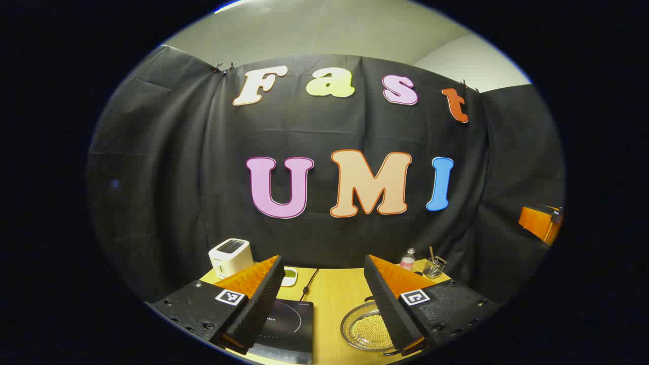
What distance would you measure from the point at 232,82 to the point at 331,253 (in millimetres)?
1165

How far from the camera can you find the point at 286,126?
63.7 centimetres

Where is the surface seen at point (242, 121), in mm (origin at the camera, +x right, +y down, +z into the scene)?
(-389, -347, 635)

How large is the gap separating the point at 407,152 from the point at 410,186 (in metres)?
0.168

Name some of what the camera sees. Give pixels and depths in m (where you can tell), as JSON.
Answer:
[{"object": "shallow metal pot", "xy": [364, 330]}, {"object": "black cable", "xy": [306, 288]}, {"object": "black induction cooktop", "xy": [285, 324]}, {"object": "white toaster", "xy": [230, 256], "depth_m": 0.493}, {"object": "wooden table", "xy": [332, 299], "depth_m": 0.463}, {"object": "small white dish", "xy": [290, 276], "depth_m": 0.593}]

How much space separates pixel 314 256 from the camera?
67.9cm

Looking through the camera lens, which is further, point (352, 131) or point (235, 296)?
point (352, 131)

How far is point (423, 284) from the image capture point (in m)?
0.076

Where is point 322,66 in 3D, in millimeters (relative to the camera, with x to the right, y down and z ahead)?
(-11, -715, 630)

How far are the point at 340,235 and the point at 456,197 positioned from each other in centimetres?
62.2

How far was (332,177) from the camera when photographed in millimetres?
647

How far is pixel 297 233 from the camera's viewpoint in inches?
26.41

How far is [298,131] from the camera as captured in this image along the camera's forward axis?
63.8 centimetres

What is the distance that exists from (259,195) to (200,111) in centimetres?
62.9

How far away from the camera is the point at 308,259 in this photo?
679mm

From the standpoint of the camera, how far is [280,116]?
0.636 metres

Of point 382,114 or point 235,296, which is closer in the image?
point 235,296

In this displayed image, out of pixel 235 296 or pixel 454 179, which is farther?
pixel 454 179
